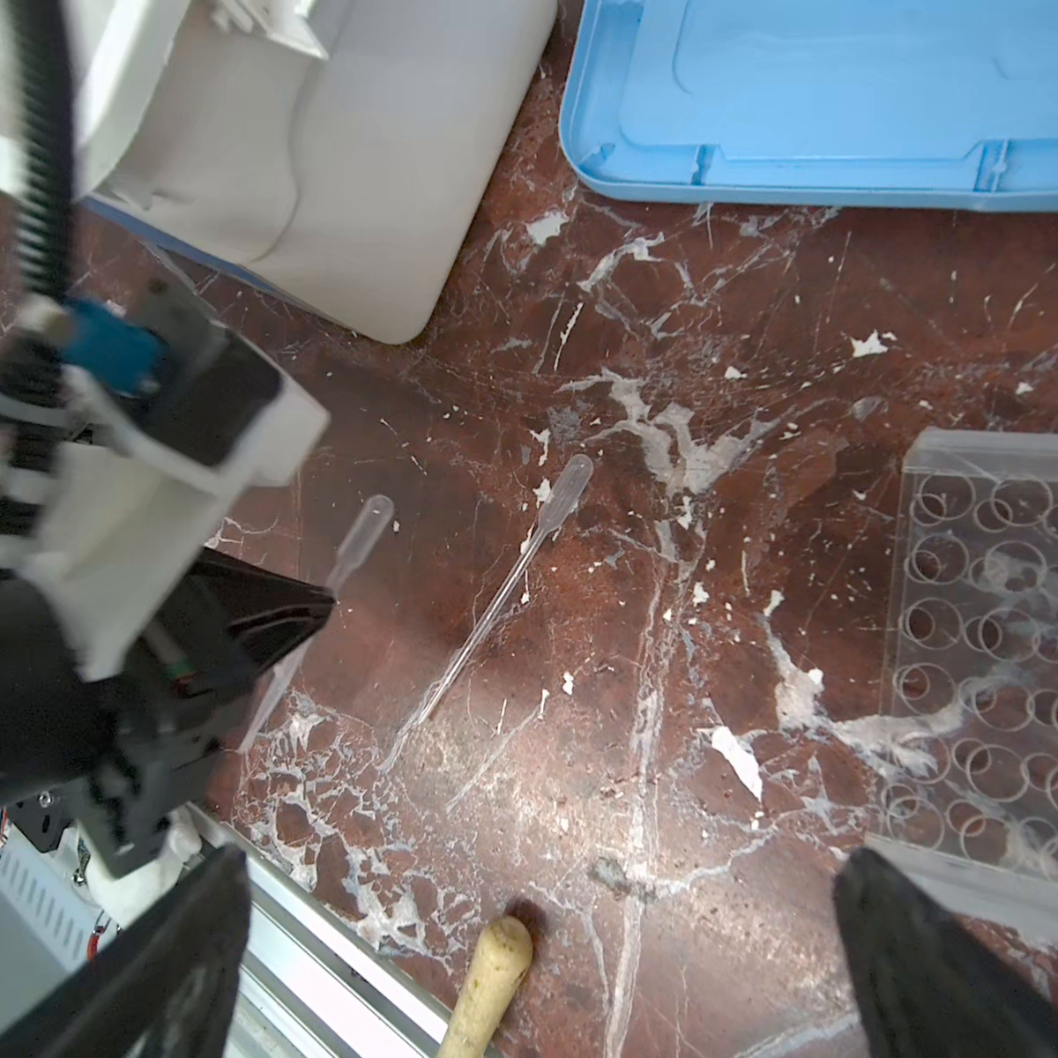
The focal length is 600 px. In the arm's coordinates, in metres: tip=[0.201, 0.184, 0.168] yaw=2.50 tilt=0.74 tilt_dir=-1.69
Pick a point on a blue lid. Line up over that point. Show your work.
Blue lid: at (954, 104)
Spot straight below the gripper: (696, 728)
Gap right in the picture ≈ 0.107 m
Gap up in the picture ≈ 0.217 m
Picture right, in the arm's axes = (cos(yaw), sin(yaw)) = (cos(2.50), sin(2.50)) = (-0.801, 0.598)
Picture up, in the arm's axes = (-sin(yaw), cos(yaw)) = (-0.598, -0.801)
Move = gap right · picture right + gap up · picture up = 0.107 · (-0.801, 0.598) + 0.217 · (-0.598, -0.801) = (-0.215, -0.110) m
Target = tip + move = (0.201, 0.184) + (-0.215, -0.110) = (-0.014, 0.074) m
Length of the move = √((-0.215)² + (-0.110)²) = 0.242 m
Lined up before moving (within 0.02 m)? 0.242 ≥ 0.02, so no
